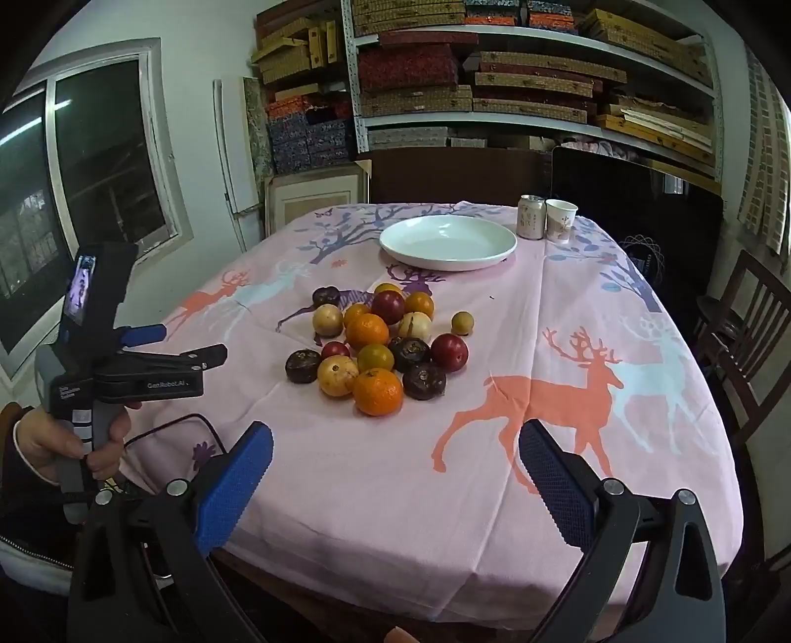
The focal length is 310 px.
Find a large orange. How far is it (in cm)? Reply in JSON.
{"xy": [377, 391], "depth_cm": 25.9}
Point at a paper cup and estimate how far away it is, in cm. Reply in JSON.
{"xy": [561, 213], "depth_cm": 52.2}
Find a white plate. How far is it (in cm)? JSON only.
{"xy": [440, 242], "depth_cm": 58.9}
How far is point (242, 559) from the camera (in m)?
0.18
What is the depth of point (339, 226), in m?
0.74
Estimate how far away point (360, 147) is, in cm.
132.2
